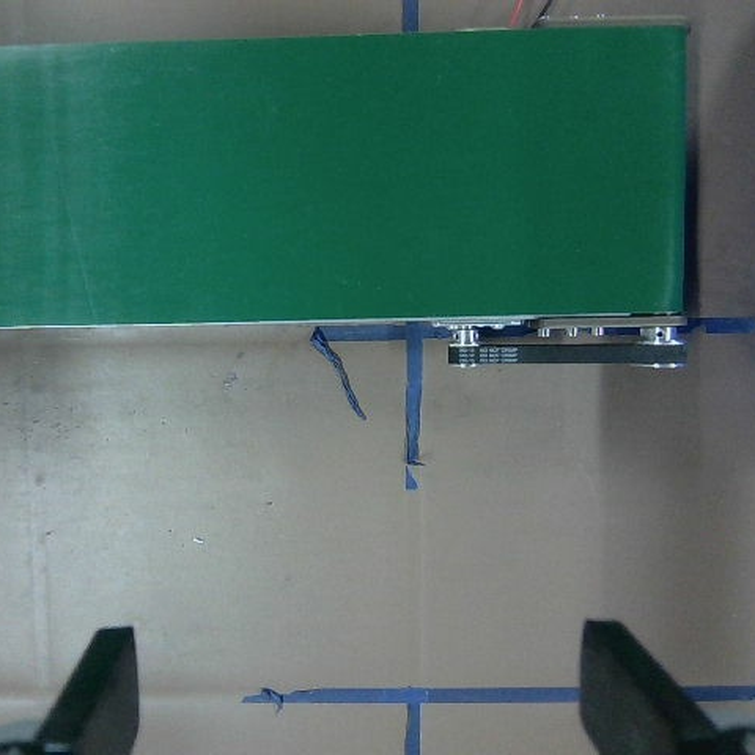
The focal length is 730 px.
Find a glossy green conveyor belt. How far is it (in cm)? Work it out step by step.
Pixel: (466, 173)
Edges: (235, 41), (243, 321)
Apparent size = sqrt((243 - 235)^2 + (321 - 41)^2) = 280 px
Physical size: about 14.8 cm
Depth = focal length * physical size / apparent size = 730 * 14.8 / 280 = 38.6 cm
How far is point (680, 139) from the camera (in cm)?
38.7
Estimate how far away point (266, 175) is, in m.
0.392
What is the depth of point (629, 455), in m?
0.467
